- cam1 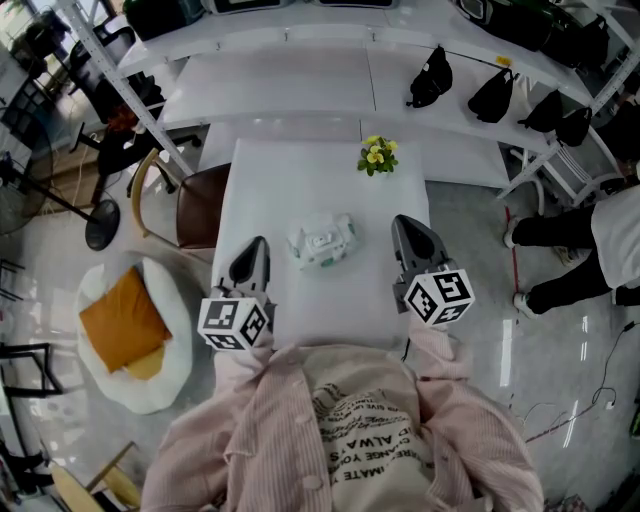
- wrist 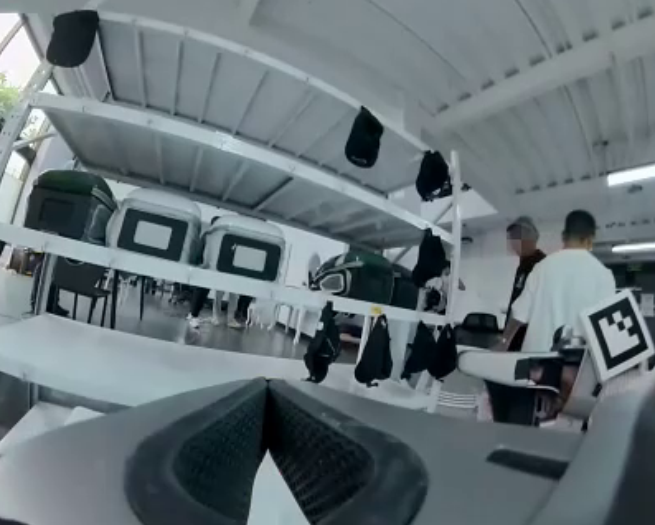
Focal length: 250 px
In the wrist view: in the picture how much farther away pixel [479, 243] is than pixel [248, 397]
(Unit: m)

By about 4.26 m.

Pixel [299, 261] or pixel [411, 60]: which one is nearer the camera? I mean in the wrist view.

Pretty sure it's pixel [411, 60].

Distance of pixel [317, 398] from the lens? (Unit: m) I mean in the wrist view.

About 0.09 m.

